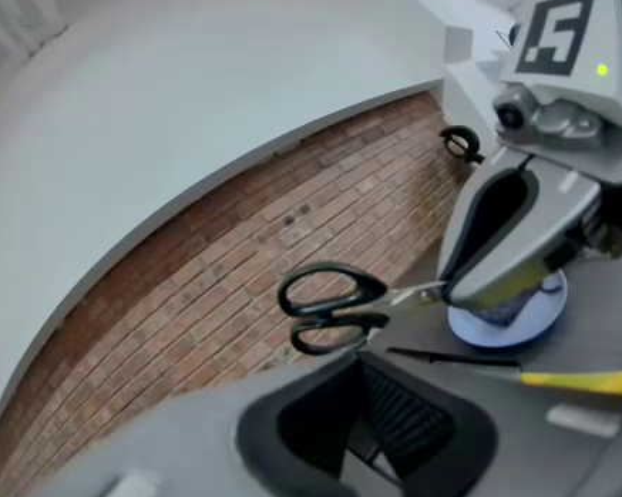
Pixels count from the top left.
If I'm looking through this camera, how far away is the spot at pixel 409,150? I need it in cm. Answer: ~92cm
Where in the image do you see any scissors, and how far from the camera (in cm)? Answer: 336,306, 11cm
